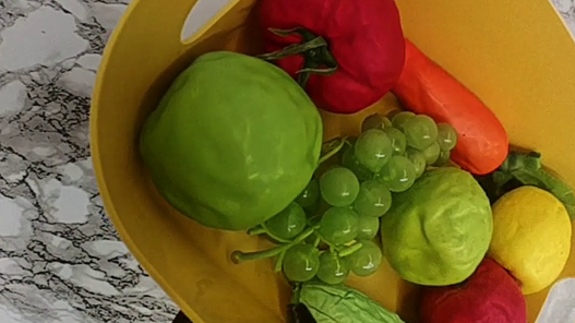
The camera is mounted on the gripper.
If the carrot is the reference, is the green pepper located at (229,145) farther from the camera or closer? closer
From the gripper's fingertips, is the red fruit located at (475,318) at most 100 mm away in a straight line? No.
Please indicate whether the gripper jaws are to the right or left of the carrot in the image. left
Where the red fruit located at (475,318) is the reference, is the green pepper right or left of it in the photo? left
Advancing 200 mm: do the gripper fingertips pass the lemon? Yes.
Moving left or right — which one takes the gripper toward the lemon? right
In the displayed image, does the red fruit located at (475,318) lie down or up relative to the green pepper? down
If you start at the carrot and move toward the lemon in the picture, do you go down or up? down
